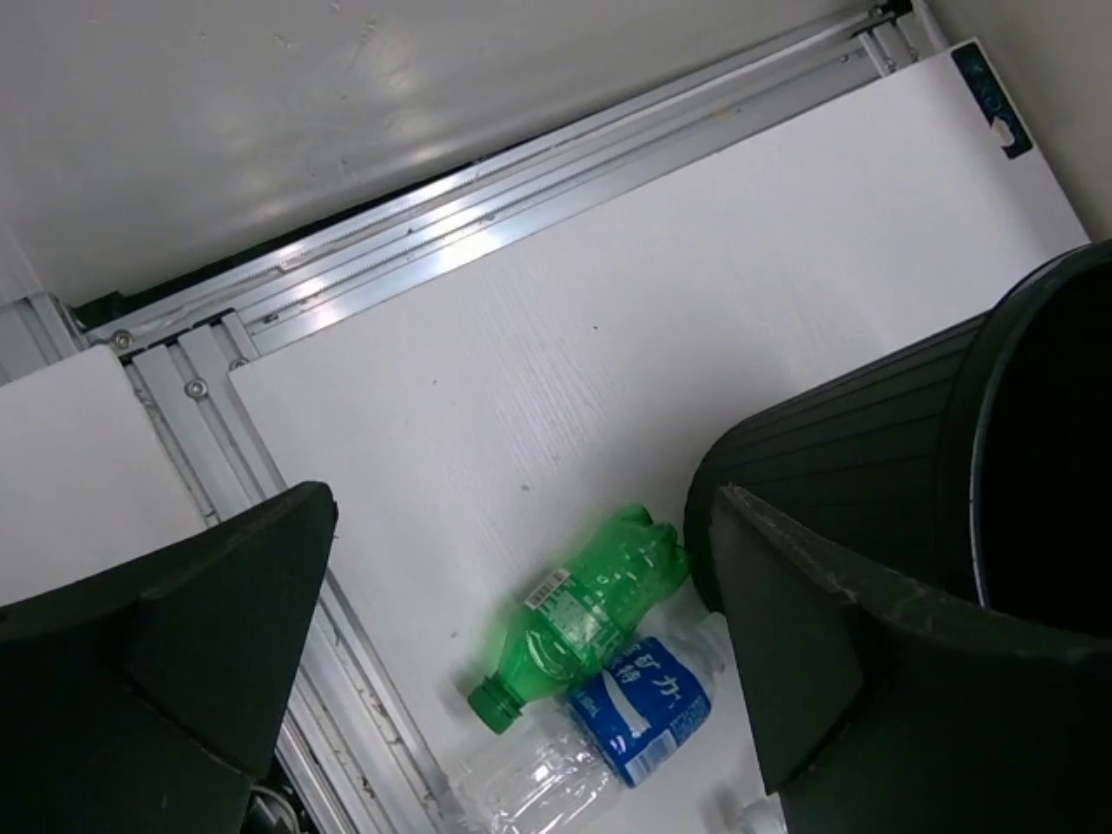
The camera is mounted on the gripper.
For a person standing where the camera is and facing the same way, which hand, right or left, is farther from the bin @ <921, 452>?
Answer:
left
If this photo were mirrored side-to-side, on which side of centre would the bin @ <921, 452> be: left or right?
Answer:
left
